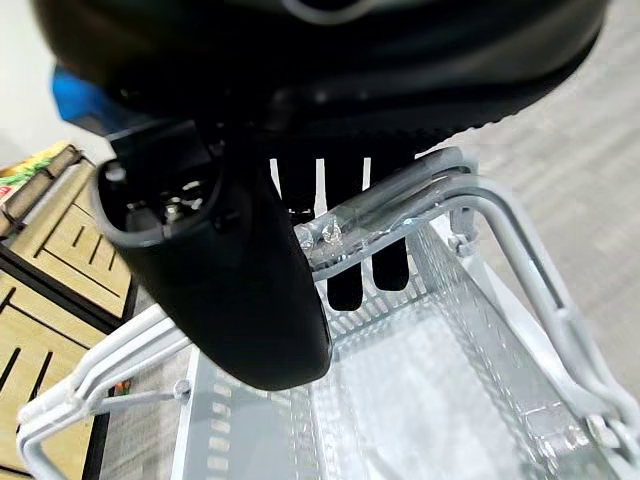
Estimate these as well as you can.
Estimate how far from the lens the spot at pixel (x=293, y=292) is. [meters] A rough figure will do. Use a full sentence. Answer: The spot at pixel (x=293, y=292) appears at a camera distance of 0.07 meters.
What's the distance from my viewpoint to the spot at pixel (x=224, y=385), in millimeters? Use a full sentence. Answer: The spot at pixel (x=224, y=385) sits 279 millimeters from the camera.
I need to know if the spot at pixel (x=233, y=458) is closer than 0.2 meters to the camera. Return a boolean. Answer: False
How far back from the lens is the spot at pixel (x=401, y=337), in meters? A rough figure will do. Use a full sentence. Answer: The spot at pixel (x=401, y=337) sits 0.37 meters from the camera.
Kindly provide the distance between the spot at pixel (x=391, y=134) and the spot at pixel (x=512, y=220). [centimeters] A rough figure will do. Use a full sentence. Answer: The Euclidean distance from the spot at pixel (x=391, y=134) to the spot at pixel (x=512, y=220) measures 6 centimeters.
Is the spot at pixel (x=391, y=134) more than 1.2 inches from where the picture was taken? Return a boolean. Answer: True
